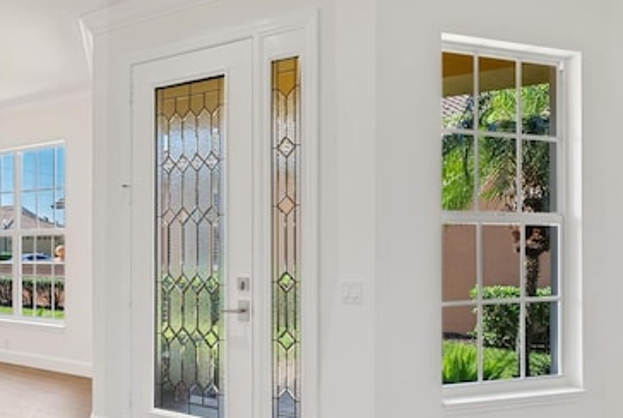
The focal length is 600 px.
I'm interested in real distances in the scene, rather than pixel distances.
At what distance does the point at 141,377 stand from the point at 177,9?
230 cm

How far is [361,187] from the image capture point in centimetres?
304

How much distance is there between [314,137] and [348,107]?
0.77 ft

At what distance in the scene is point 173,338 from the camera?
3.65 metres

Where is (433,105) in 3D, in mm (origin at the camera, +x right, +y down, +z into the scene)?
(623, -526, 3186)

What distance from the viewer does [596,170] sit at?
11.7ft

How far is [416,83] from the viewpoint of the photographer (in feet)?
10.3

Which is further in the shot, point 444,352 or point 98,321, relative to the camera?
point 98,321

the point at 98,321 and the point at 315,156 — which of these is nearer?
the point at 315,156

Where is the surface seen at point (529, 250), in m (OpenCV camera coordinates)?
(1.25, 0.25, 3.53)

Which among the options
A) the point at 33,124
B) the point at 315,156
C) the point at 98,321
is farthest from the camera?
the point at 33,124

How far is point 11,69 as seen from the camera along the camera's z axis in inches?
204

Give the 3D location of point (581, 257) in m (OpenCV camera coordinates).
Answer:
(1.53, 0.28, 3.50)

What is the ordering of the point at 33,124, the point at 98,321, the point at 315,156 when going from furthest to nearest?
the point at 33,124 > the point at 98,321 > the point at 315,156

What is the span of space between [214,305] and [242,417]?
2.16 feet

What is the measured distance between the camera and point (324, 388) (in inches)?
121

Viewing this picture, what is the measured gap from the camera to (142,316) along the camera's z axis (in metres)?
3.72

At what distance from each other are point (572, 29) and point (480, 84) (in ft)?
1.99

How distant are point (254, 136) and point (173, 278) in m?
1.03

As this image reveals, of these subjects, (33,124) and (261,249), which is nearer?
(261,249)

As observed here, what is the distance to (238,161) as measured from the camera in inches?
135

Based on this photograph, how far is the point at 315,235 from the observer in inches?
123

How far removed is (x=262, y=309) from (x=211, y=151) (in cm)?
100
